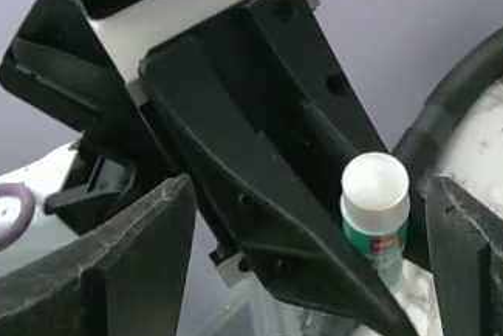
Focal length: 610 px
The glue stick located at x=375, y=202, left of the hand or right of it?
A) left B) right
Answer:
B
